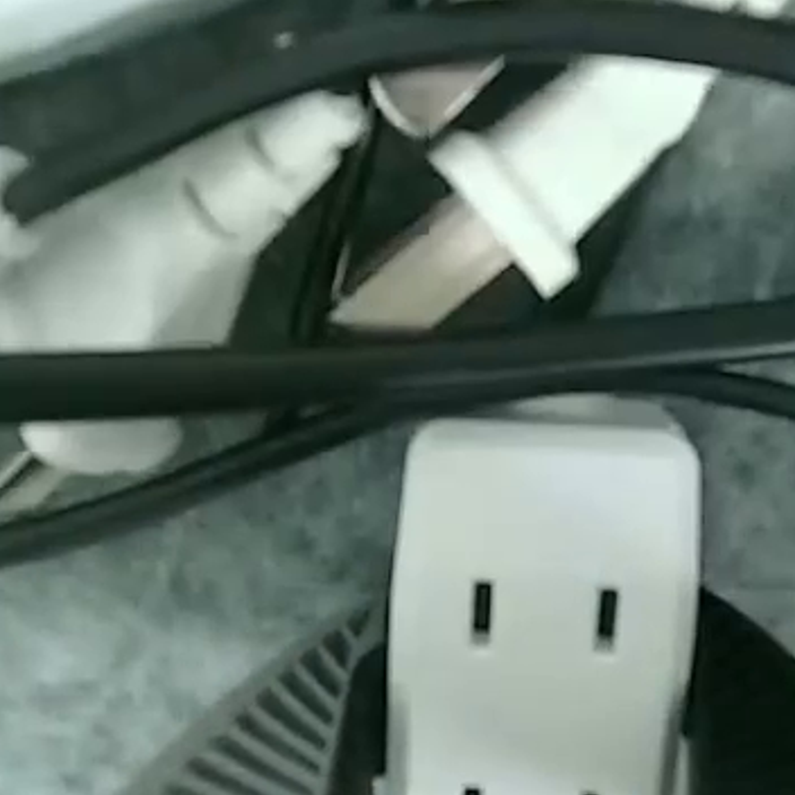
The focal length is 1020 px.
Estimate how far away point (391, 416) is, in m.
0.111
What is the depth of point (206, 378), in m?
0.095
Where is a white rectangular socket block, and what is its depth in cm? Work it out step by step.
Position in the image: (545, 577)
Edges: (392, 635), (692, 648)
Size in the image = sqrt((692 - 392)**2 + (648 - 635)**2) = 300 px
Real size ~ 3.1 cm
Depth = focal length * real size / size in the image = 1020 * 3.1 / 300 = 10.5 cm
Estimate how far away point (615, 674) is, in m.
0.106
